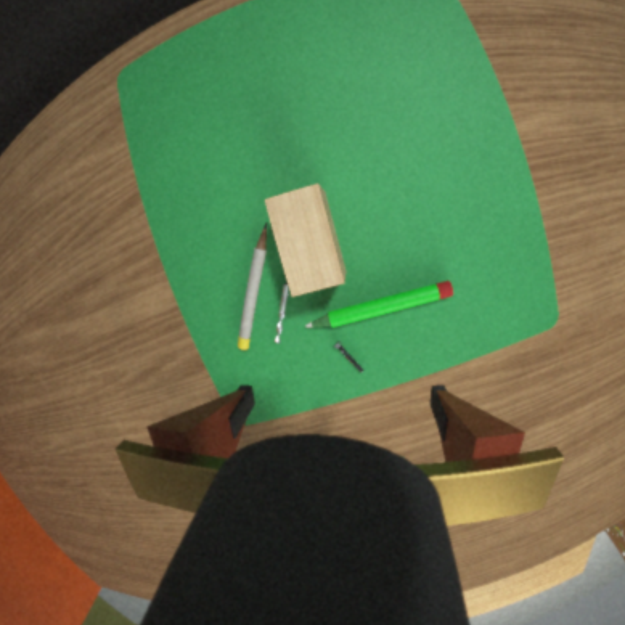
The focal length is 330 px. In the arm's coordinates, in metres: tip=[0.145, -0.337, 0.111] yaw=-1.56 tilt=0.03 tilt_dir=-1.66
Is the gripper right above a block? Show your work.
Block: at (306, 240)
Where the gripper would land: (347, 295)
Gap right in the image ≈ -0.028 m
Gap up in the image ≈ 0.054 m
Image right, in the arm's axes = (cos(yaw), sin(yaw)) = (cos(-1.56), sin(-1.56)) = (0.011, -1.000)
Image up, in the arm's axes = (-sin(yaw), cos(yaw)) = (1.000, 0.011)
Move = gap right · image right + gap up · image up = -0.028 · (0.011, -1.000) + 0.054 · (1.000, 0.011) = (0.054, 0.029) m
New position = tip + move = (0.145, -0.337) + (0.054, 0.029) = (0.199, -0.308) m
Distance to move = √(0.054² + 0.029²) = 0.061 m
Lined up (within 0.02 m)? 0.061 ≥ 0.02, so no
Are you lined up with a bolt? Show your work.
Bolt: at (351, 359)
Where the gripper would land: (347, 295)
Gap right in the image ≈ 0.001 m
Gap up in the image ≈ -0.062 m
Image right, in the arm's axes = (cos(yaw), sin(yaw)) = (cos(-1.56), sin(-1.56)) = (0.011, -1.000)
Image up, in the arm's axes = (-sin(yaw), cos(yaw)) = (1.000, 0.011)
Move = gap right · image right + gap up · image up = 0.001 · (0.011, -1.000) + (-0.062) · (1.000, 0.011) = (-0.062, -0.002) m
New position = tip + move = (0.145, -0.337) + (-0.062, -0.002) = (0.083, -0.339) m
Distance to move = √((-0.062)² + (-0.002)²) = 0.062 m
Lined up (within 0.02 m)? 0.062 ≥ 0.02, so no
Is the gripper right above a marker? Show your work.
Marker: at (384, 306)
Where the gripper would land: (347, 295)
Gap right in the image ≈ 0.033 m
Gap up in the image ≈ -0.007 m
Image right, in the arm's axes = (cos(yaw), sin(yaw)) = (cos(-1.56), sin(-1.56)) = (0.011, -1.000)
Image up, in the arm's axes = (-sin(yaw), cos(yaw)) = (1.000, 0.011)
Move = gap right · image right + gap up · image up = 0.033 · (0.011, -1.000) + (-0.007) · (1.000, 0.011) = (-0.007, -0.033) m
New position = tip + move = (0.145, -0.337) + (-0.007, -0.033) = (0.138, -0.370) m
Distance to move = √((-0.007)² + (-0.033)²) = 0.034 m
Lined up (within 0.02 m)? 0.034 ≥ 0.02, so no
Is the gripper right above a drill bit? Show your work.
Drill bit: at (281, 310)
Where the gripper would land: (347, 295)
Gap right in the image ≈ -0.062 m
Gap up in the image ≈ -0.013 m
Image right, in the arm's axes = (cos(yaw), sin(yaw)) = (cos(-1.56), sin(-1.56)) = (0.011, -1.000)
Image up, in the arm's axes = (-sin(yaw), cos(yaw)) = (1.000, 0.011)
Move = gap right · image right + gap up · image up = -0.062 · (0.011, -1.000) + (-0.013) · (1.000, 0.011) = (-0.014, 0.062) m
New position = tip + move = (0.145, -0.337) + (-0.014, 0.062) = (0.131, -0.275) m
Distance to move = √((-0.014)² + 0.062²) = 0.064 m
Lined up (within 0.02 m)? 0.064 ≥ 0.02, so no
